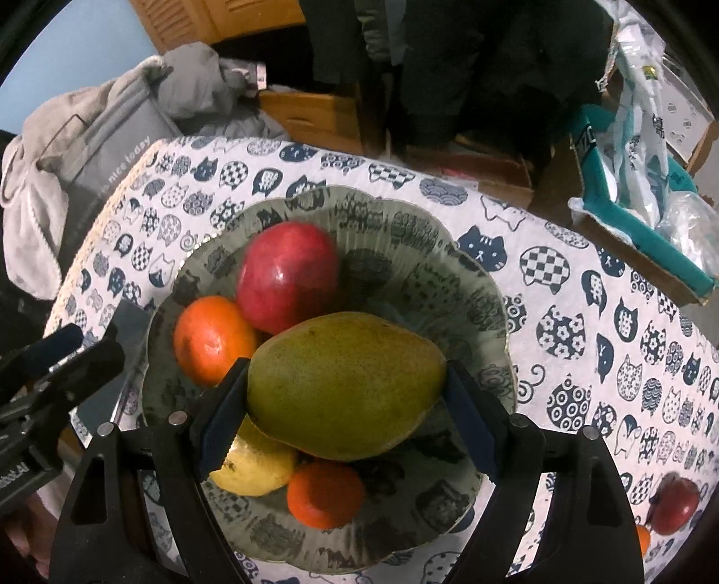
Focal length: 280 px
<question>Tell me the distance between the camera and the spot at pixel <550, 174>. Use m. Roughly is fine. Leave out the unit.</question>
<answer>0.38</answer>
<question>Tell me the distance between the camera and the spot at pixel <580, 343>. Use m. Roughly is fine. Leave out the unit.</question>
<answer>0.14</answer>
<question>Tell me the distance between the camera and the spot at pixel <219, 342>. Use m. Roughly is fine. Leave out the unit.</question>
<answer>0.16</answer>
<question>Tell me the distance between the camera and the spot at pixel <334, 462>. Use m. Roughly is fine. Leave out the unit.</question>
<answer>0.13</answer>
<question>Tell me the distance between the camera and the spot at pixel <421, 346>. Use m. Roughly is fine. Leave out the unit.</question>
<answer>0.10</answer>
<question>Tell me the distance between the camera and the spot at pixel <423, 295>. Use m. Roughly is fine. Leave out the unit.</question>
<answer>0.19</answer>
